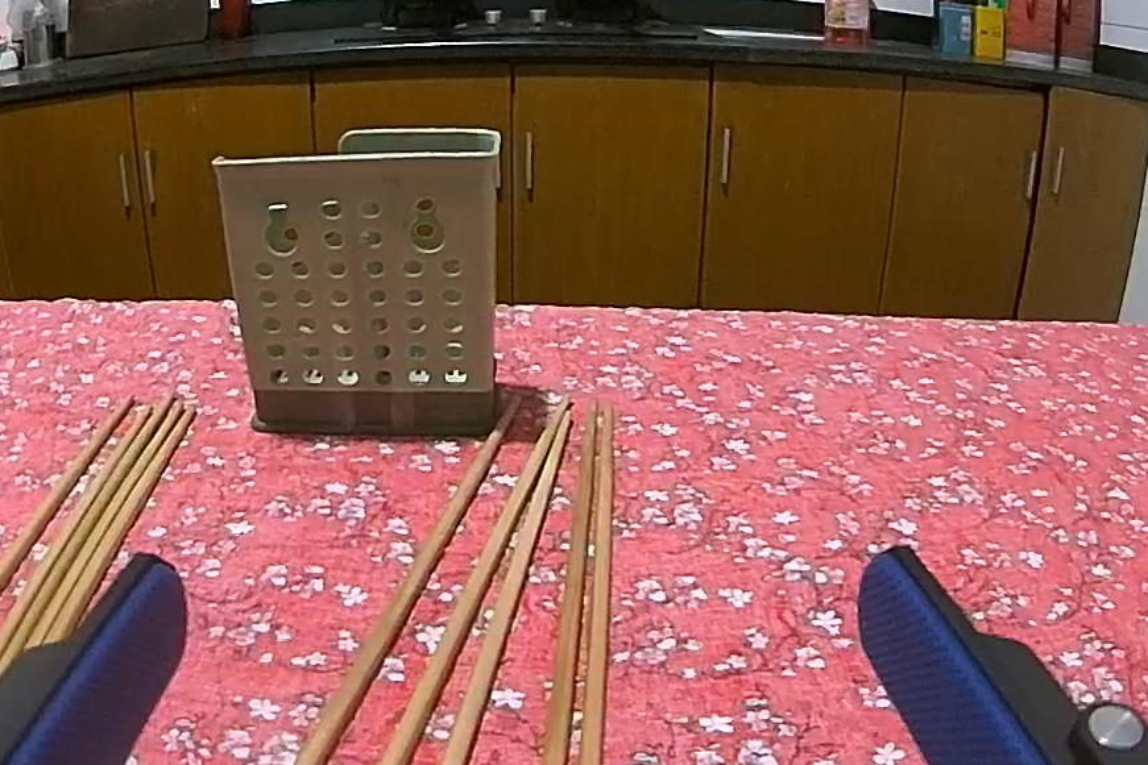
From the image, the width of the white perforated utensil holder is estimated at 128 mm.
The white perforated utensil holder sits 369 mm from the camera.
